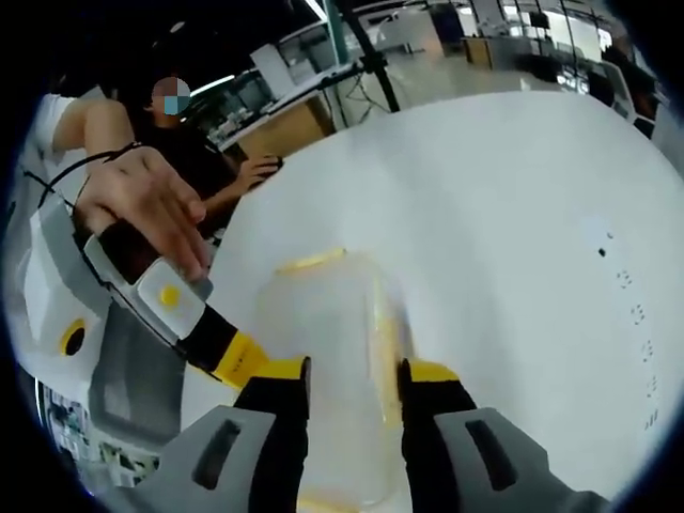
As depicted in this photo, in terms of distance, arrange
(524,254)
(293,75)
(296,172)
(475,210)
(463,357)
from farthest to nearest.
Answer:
(293,75)
(296,172)
(475,210)
(524,254)
(463,357)

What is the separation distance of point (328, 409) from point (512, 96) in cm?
71.2

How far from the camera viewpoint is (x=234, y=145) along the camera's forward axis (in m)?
1.68

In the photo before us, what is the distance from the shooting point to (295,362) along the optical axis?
97 millimetres

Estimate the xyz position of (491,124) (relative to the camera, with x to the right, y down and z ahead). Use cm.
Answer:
(25.3, -24.8, 30.2)

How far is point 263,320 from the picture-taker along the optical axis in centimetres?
25.2

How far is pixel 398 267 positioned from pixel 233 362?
0.17 metres

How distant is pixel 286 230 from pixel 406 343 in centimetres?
24.6

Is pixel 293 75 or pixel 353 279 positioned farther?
pixel 293 75

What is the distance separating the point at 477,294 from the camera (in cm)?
17.2

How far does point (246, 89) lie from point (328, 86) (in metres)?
4.89

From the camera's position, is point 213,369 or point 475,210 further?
point 475,210

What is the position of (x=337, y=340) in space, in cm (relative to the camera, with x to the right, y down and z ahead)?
(-1.4, 7.7, 20.9)

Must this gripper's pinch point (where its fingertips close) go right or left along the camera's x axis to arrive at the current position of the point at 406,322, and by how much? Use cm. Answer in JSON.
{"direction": "right", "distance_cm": 3.5}

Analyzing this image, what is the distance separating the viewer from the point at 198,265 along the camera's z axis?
0.09m

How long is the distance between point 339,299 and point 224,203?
19.06 inches

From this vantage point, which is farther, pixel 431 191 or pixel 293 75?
pixel 293 75

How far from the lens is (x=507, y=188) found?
0.22 metres

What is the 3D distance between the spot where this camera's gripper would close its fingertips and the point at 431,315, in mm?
76

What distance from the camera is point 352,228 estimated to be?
27.9cm

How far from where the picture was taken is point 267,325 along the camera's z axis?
0.24 metres

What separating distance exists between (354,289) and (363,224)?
0.09m

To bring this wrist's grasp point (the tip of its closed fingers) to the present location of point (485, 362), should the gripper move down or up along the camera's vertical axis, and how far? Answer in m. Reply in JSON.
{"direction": "down", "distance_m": 0.023}

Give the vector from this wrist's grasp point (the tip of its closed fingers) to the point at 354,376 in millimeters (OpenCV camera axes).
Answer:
(-10, 47, 54)

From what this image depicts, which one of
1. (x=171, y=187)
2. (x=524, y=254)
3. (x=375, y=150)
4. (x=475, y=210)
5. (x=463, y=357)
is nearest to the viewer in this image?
(x=171, y=187)

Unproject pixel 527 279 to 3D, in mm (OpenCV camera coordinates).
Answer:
(154, 17, 156)

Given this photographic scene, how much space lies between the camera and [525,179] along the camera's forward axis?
0.696 ft
